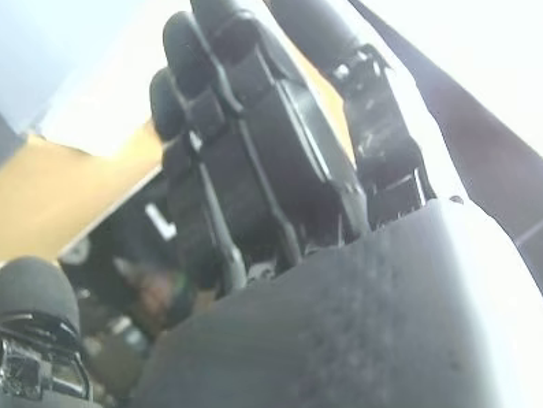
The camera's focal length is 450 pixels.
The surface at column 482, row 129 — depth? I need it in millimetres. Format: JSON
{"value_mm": 513}
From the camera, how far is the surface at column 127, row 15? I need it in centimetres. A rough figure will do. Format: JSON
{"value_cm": 17}
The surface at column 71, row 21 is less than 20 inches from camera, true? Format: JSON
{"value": true}
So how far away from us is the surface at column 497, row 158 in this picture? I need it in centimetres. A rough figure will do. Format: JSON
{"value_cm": 52}
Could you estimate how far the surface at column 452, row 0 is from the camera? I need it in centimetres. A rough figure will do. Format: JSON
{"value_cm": 44}
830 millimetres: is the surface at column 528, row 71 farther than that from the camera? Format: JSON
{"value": false}
